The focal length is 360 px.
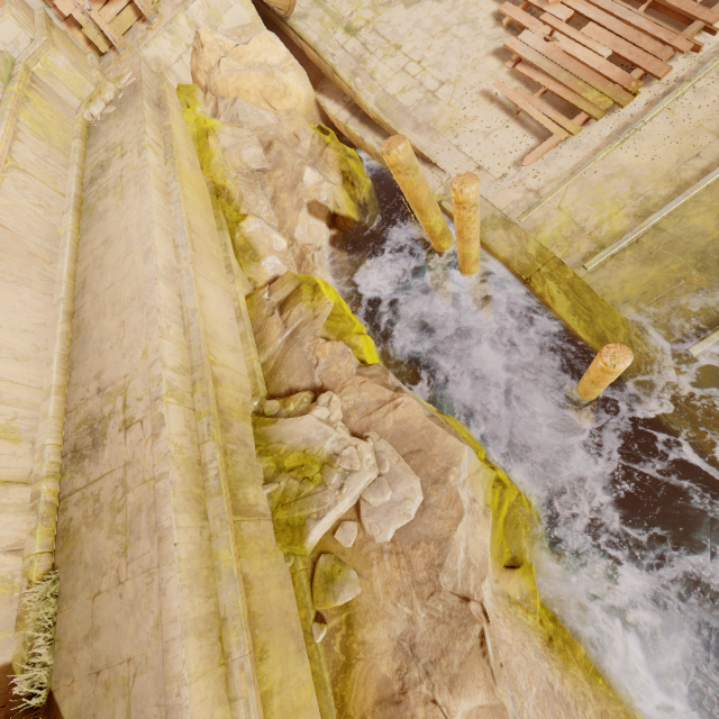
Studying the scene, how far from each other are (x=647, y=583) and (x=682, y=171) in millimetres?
5617

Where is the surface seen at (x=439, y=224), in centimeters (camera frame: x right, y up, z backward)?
(132, 223, -592)

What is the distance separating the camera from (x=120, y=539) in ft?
11.1

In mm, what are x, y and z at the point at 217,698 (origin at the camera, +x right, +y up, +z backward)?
(-1098, -2617, -2777)

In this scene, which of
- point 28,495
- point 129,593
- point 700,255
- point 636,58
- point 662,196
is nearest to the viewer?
point 129,593

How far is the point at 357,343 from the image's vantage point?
227 inches

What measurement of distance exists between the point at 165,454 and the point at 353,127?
778cm

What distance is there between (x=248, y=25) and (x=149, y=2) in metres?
2.79

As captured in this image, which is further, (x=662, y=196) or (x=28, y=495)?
(x=662, y=196)

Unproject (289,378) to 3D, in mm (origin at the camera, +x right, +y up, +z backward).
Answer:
(-1024, -270, -5242)

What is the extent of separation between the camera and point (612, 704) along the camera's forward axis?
353 cm

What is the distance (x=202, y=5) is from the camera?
8.16 metres

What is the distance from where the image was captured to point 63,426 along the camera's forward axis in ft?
14.2

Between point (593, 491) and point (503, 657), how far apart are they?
2.83 m

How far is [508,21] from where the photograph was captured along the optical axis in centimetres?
686

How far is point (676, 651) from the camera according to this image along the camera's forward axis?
412 cm

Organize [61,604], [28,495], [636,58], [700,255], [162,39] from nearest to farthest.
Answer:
[61,604]
[28,495]
[700,255]
[636,58]
[162,39]

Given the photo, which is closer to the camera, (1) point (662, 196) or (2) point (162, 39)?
(1) point (662, 196)

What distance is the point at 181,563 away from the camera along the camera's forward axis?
3.06m

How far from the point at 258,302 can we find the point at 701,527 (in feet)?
23.0

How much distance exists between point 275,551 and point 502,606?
2.50 metres

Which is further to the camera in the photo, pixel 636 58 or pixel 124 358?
pixel 636 58

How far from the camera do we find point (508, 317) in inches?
253
